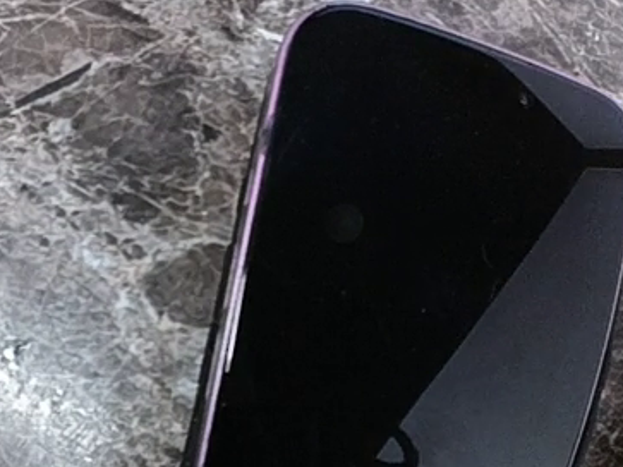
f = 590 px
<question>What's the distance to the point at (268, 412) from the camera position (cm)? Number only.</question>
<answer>9</answer>
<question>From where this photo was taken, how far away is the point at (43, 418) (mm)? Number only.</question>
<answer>101</answer>
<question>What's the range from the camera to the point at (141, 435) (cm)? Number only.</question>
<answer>10</answer>
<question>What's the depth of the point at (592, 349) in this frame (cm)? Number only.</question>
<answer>10</answer>
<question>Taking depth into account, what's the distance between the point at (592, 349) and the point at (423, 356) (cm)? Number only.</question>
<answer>3</answer>
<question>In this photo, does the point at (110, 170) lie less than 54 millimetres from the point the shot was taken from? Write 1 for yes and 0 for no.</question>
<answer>0</answer>
